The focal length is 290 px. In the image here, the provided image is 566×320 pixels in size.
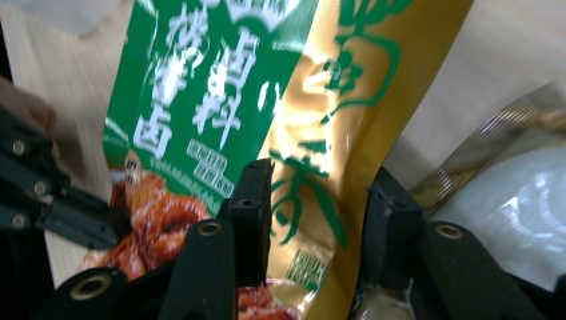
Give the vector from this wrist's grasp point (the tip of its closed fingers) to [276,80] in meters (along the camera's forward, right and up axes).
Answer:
(0.005, -0.011, 0.039)

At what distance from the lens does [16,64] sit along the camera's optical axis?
0.316 m

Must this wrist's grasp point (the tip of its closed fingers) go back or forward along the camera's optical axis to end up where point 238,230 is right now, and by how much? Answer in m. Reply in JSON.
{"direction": "back", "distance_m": 0.041}

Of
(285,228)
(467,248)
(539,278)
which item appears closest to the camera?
(467,248)

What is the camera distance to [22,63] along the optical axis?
312mm

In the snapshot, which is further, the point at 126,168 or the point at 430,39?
the point at 126,168

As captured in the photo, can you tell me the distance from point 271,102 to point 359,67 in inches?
1.45

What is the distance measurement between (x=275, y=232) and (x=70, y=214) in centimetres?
11.4

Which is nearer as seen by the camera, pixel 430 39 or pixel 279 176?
pixel 430 39

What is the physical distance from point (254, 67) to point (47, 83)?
0.274 meters

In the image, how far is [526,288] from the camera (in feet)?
0.194

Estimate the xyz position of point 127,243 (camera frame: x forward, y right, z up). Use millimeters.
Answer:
(161, -86, -46)

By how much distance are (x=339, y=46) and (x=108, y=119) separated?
5.19 inches

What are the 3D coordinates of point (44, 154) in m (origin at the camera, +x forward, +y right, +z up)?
(0.148, -0.122, 0.003)

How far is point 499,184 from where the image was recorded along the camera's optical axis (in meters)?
0.100

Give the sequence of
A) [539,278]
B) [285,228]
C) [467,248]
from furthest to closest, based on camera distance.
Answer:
[285,228] → [539,278] → [467,248]

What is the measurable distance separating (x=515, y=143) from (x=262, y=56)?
0.350 feet

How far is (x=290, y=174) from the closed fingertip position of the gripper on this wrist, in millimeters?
6

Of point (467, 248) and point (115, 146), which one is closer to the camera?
point (467, 248)

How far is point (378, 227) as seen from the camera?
0.250 ft

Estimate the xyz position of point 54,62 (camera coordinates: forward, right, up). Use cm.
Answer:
(29.0, -23.0, 9.9)

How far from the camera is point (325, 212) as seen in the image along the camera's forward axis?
0.108 metres

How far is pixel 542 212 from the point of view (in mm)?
88

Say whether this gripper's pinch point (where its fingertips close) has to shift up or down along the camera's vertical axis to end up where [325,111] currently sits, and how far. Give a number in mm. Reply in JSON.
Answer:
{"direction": "up", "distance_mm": 25}

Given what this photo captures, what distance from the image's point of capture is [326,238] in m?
0.107

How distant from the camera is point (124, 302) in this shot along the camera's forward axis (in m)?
0.055

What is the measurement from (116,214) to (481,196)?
0.173 m
